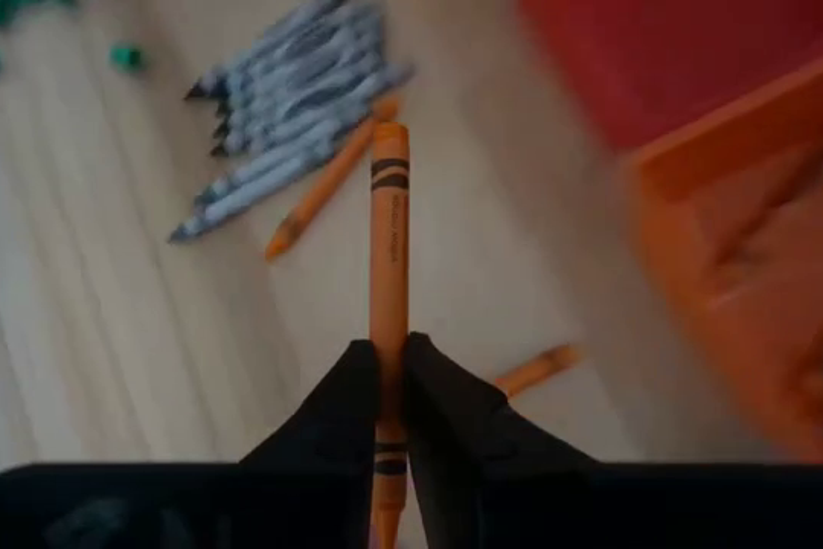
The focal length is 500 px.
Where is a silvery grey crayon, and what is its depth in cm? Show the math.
Location: (316, 153)
Edge pixels: (170, 241), (335, 143)
Size in pixels = sqrt((335 - 170)^2 + (241 - 143)^2) = 192 px
Physical size ≈ 9.2 cm
Distance from the camera = focal length * physical size / size in pixels = 500 * 9.2 / 192 = 24.0 cm
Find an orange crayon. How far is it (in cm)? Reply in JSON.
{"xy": [560, 357], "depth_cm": 19.2}
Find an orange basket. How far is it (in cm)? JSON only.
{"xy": [733, 189], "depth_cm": 18.6}
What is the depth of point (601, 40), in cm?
20.7
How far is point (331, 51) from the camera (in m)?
0.228
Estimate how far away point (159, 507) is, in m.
0.034
